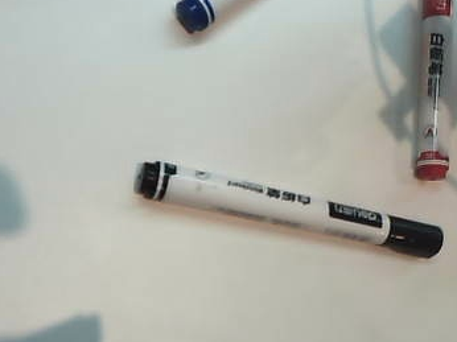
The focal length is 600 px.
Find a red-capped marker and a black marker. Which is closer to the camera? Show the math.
Red-capped marker: at (427, 131), depth ≈ 29.8 cm
Black marker: at (163, 182), depth ≈ 23.5 cm
Depths: 23.5 < 29.8
Closer to the camera: black marker
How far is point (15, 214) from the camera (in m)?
0.223
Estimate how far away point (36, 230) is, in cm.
22.6
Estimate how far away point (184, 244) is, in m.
0.249
